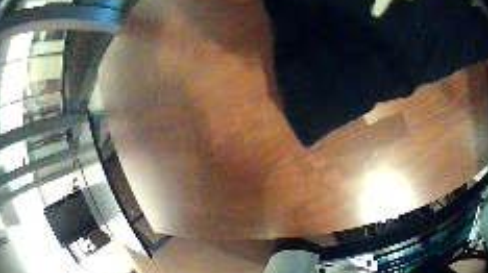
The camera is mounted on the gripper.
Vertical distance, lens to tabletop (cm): 19.5
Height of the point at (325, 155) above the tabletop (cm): 0.0
